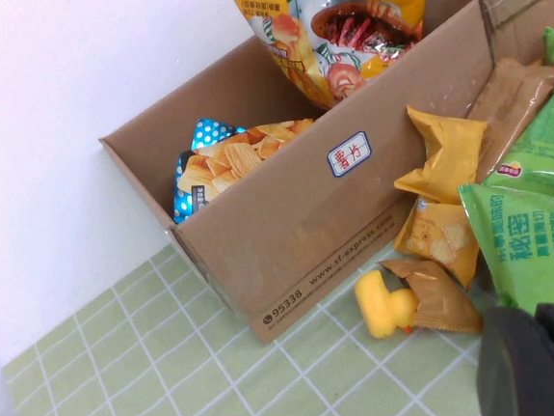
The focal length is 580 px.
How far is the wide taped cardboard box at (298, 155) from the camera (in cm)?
45.8
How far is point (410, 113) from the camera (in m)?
0.459
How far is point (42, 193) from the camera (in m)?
0.559
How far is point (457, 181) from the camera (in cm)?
45.2
